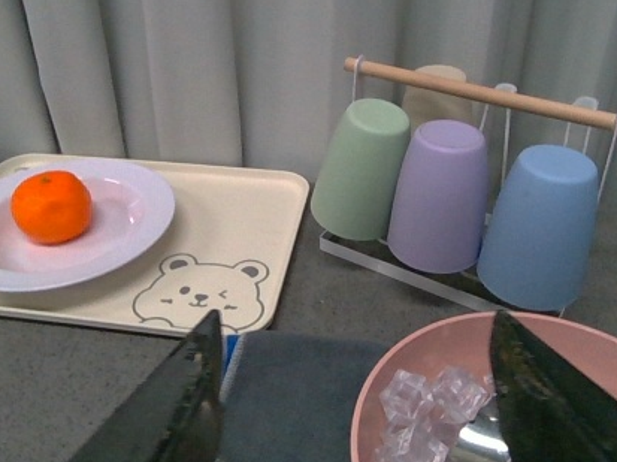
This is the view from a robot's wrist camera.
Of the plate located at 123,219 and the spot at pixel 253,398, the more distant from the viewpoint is the plate located at 123,219.
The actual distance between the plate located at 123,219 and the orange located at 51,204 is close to 9 centimeters.
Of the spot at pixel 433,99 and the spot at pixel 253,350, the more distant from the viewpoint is the spot at pixel 433,99.
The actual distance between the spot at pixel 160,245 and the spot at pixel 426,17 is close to 37 centimeters.
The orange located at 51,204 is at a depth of 57 centimeters.
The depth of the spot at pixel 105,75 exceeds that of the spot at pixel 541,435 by 58 centimeters.
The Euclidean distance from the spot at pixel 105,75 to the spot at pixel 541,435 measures 67 centimeters.
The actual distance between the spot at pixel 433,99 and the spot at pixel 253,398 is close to 31 centimeters.
